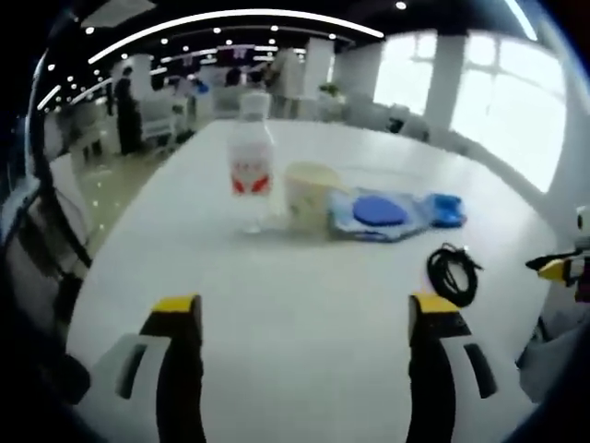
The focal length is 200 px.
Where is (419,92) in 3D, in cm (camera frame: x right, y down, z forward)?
(203.7, -216.4, 244.4)

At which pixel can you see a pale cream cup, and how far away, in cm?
(310, 193), 23.3 cm

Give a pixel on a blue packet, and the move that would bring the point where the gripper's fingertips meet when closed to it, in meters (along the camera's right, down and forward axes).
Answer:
(446, 211), offset (0.319, -0.063, 0.223)

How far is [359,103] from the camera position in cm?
227.3

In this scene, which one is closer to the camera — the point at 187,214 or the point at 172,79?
the point at 187,214

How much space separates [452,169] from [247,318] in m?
1.052

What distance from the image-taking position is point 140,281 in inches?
6.48

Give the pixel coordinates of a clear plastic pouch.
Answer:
(380, 214)

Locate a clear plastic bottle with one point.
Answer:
[250, 158]

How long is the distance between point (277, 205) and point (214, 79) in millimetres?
3398

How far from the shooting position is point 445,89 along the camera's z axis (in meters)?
1.826

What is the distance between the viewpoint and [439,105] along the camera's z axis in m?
2.047

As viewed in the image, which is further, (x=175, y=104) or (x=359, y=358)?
(x=175, y=104)

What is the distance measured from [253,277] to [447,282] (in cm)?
25.9

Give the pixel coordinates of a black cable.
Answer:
(452, 273)

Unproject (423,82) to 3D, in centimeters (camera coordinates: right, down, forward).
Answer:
(206.9, -230.4, 227.8)

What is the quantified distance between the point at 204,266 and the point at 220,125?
759 millimetres

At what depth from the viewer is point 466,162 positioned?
42.68 inches

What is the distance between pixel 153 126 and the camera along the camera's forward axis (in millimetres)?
1815

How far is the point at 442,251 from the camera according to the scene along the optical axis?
255 mm

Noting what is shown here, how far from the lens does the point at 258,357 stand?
0.136 metres

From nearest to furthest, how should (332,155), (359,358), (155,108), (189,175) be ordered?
(359,358), (189,175), (332,155), (155,108)
